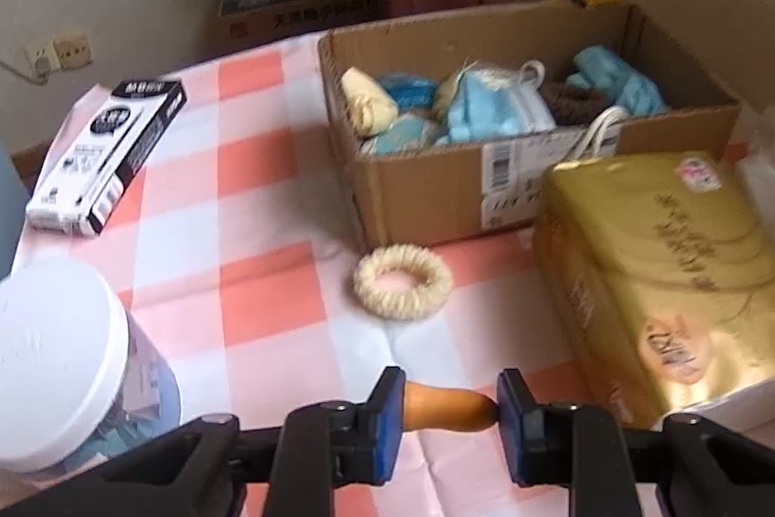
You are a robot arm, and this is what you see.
Q1. Can you estimate how far the cream scrunchie at (416,302) is from the gold tissue pack at (680,306)? Reply in plain English.
A1. Around 12.4 cm.

Q2. Test: the cream scrunchie at (416,302) width greater than 3 cm? True or false?
A2. true

Q3. Give me the direct distance from the orange foam earplug at (428,408) to the white lid at (38,365). Reply in plain English.
A3. Roughly 16.2 cm.

Q4. Tell me the distance between the camera and the cream scrunchie at (416,302). Reply in plain English.
A4. Looks like 26.2 cm.

Q5. Of the orange foam earplug and the white lid, which lies nearer to the camera? Reply in plain English.
A5. The orange foam earplug is nearer the lens.

